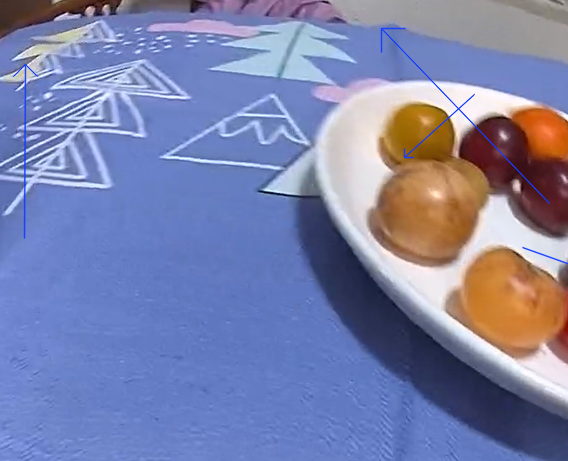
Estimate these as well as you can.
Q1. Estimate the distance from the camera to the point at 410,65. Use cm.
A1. The estimated depth of the point at 410,65 from the camera is 40.5 centimeters.

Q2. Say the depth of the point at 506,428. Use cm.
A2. Relative to the camera, the point at 506,428 sits at a depth of 15.9 centimeters.

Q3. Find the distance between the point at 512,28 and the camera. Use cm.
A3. The depth at the point at 512,28 is 121.4 centimeters.

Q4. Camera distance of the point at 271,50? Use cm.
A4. In this image, the depth of the point at 271,50 is roughly 40.4 centimeters.

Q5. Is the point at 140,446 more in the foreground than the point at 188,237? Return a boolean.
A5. True

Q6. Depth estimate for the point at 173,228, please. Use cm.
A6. The point at 173,228 has a depth from the camera of 22.8 centimeters.

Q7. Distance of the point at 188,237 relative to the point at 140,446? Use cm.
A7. distance from the point at 140,446 to the point at 188,237 is roughly 10.1 centimeters

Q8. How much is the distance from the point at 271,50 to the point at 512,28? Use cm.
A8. The distance of the point at 271,50 from the point at 512,28 is about 109.6 centimeters.

